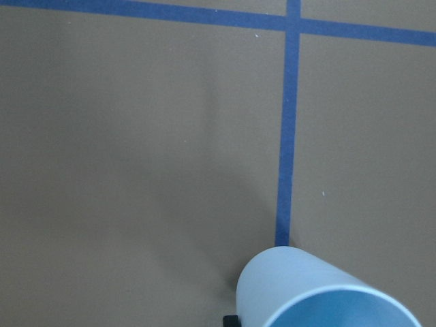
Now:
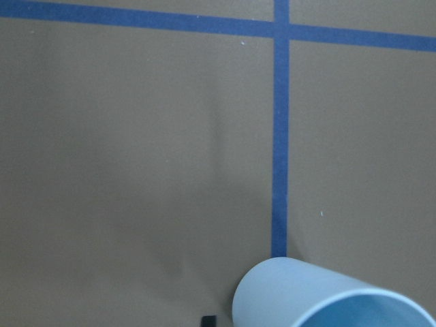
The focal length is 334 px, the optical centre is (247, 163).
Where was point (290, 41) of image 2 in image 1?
[301, 34]
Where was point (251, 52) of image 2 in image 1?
[263, 44]
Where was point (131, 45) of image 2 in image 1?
[156, 35]
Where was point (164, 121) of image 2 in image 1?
[183, 105]
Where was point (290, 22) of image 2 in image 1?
[301, 16]
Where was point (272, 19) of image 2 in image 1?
[284, 14]
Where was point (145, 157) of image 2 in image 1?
[166, 137]
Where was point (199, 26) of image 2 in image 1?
[217, 20]
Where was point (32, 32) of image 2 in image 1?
[69, 22]
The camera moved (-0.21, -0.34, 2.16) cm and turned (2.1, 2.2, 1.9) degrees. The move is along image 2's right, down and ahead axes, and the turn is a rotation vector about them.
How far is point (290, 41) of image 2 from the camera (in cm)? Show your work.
Same point in image 1: (301, 34)
Lens distortion: small
With the camera's turn undone = (301, 34) rotated by (-2.1, -2.2, -1.9) degrees = (283, 47)
Shift in x = 283 - 290 = -7 px, too small to triangulate
Depth ≈ 20.8 cm
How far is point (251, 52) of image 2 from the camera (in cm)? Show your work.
Same point in image 1: (263, 44)
Lens distortion: small
With the camera's turn undone = (263, 44) rotated by (-2.1, -2.2, -1.9) degrees = (246, 57)
Shift in x = 246 - 251 = -5 px, too small to triangulate
Depth ≈ 20.4 cm
